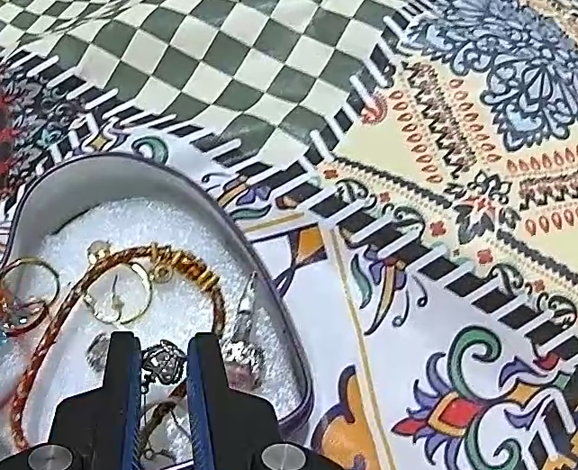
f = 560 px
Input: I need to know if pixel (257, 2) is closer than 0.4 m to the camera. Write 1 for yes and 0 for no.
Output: 1
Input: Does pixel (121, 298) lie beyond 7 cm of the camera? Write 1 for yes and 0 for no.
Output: 1
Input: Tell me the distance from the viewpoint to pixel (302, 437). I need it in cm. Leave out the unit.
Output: 15.1
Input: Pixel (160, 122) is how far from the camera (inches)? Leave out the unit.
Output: 8.0
